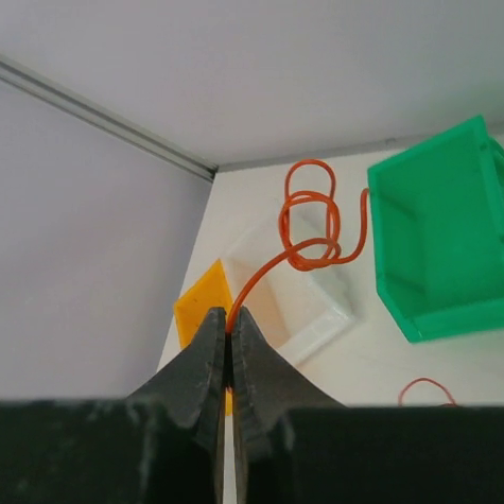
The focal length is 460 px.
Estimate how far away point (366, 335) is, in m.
0.518
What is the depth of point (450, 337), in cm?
44.5
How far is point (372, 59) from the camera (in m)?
0.455
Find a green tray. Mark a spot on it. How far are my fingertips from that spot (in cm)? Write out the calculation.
Where the fingertips would meet: at (230, 313), depth: about 14.9 cm
Green tray: at (456, 260), depth: about 46.0 cm
Ahead = object depth - fingertip depth = 46.0 - 14.9 = 31.1 cm
Right of the fingertips: about 22.6 cm
Down from the fingertips: about -1.6 cm
Straight-line distance = sqrt(ahead^2 + right^2 + down^2) = sqrt(31.1^2 + 22.6^2 + (-1.6)^2) = 38.5 cm
